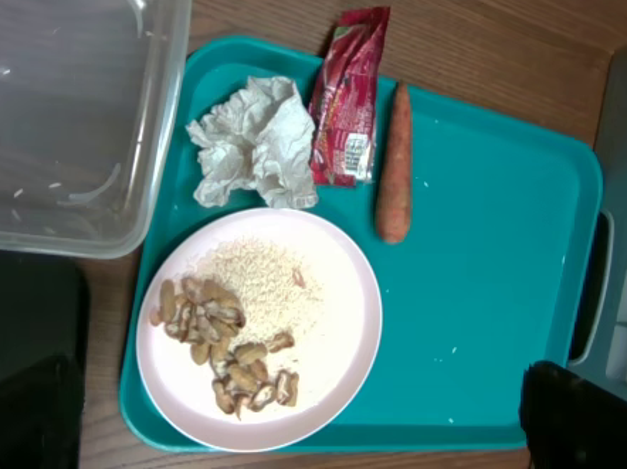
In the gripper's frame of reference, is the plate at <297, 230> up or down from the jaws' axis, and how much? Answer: Down: 91 mm
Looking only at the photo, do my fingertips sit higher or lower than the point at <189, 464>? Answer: Higher
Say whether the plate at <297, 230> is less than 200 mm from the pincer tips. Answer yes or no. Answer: No
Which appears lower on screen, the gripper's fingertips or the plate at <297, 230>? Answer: The gripper's fingertips
